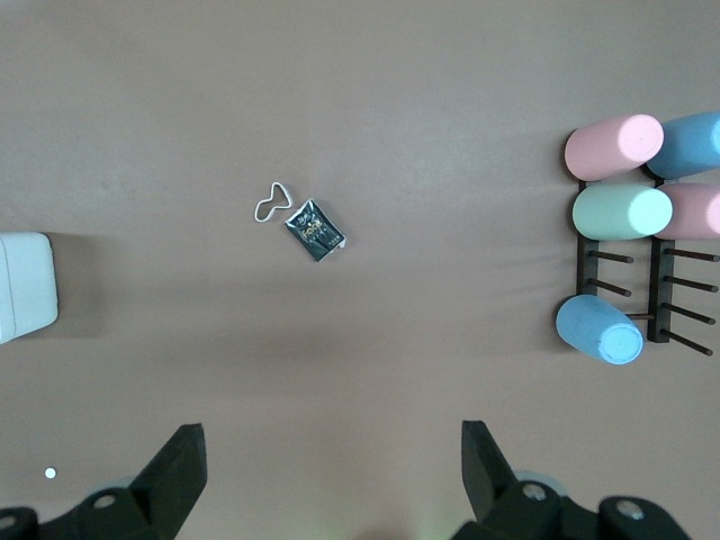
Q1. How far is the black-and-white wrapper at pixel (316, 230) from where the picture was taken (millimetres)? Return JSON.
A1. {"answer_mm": 610}

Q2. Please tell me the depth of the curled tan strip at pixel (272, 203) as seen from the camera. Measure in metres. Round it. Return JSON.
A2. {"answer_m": 0.63}

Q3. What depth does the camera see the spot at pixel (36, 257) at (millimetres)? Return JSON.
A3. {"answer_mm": 607}

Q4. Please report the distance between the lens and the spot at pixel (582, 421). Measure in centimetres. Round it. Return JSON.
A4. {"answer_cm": 66}

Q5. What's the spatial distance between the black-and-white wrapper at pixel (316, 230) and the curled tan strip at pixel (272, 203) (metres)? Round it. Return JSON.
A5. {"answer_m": 0.08}

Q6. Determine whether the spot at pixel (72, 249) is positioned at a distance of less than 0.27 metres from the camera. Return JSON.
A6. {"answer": false}

